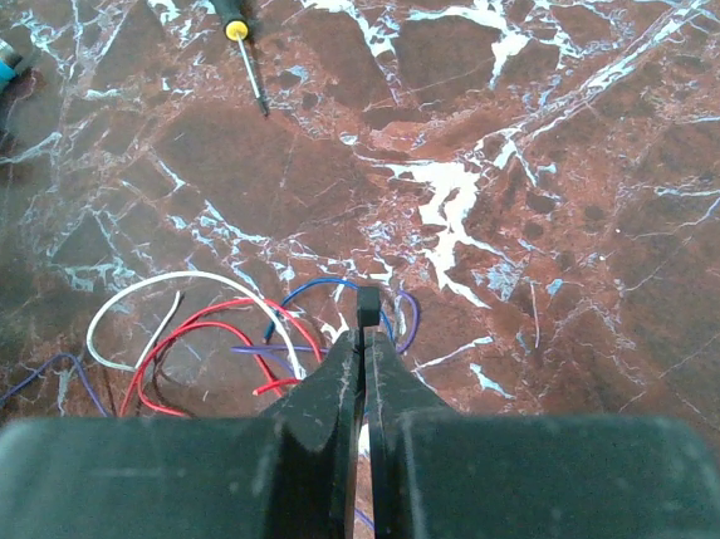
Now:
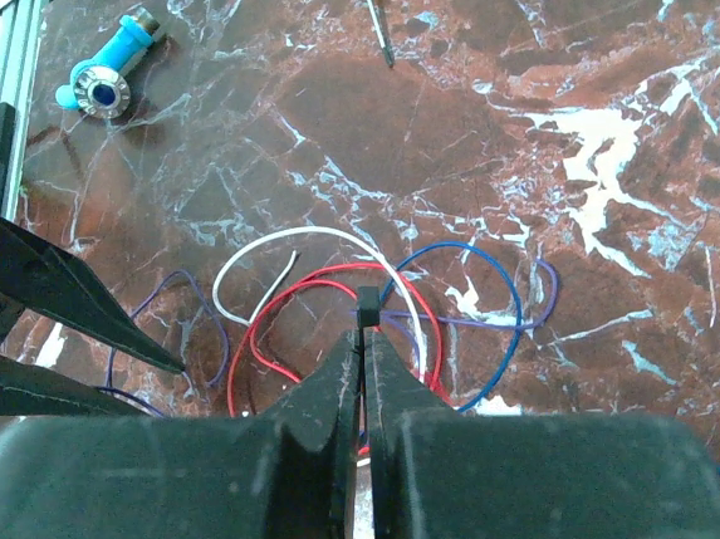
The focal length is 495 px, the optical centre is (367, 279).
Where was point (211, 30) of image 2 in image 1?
[82, 67]
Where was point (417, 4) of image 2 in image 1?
[289, 58]
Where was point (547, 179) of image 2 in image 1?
[406, 223]
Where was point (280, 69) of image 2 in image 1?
[157, 113]
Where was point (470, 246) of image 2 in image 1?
[342, 285]
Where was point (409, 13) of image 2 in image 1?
[281, 65]
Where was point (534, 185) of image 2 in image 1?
[395, 229]
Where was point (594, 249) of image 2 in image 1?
[446, 285]
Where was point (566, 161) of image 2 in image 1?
[421, 208]
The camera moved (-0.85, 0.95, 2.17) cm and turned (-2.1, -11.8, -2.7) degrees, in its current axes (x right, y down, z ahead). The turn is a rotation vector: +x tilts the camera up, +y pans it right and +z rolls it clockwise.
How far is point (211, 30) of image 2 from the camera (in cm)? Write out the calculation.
In image 1: (82, 67)
Lens distortion: small
Corrected for the turn = (82, 67) rotated by (2.1, 11.8, 2.7) degrees = (211, 55)
Parallax in y = 55 − 30 = 25 px
Pixels from centre = 55 − 279 = -224 px
Depth = (focal length × move down − pixels from centre × move ahead) / parallax = (495 × 0.95 − (-224) × 2.17) / 25 = (470.25 − (-486.08)) / 25 = 956.33 / 25 = 38.3 cm
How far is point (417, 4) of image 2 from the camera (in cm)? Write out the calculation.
In image 1: (289, 58)
Lens distortion: small
Corrected for the turn = (289, 58) rotated by (2.1, 11.8, 2.7) degrees = (402, 37)
Parallax in y = 37 − 4 = 33 px
Pixels from centre = 37 − 279 = -242 px
Depth = (focal length × move down − pixels from centre × move ahead) / parallax = (495 × 0.95 − (-242) × 2.17) / 33 = (470.25 − (-525.14)) / 33 = 995.39 / 33 = 30.2 cm
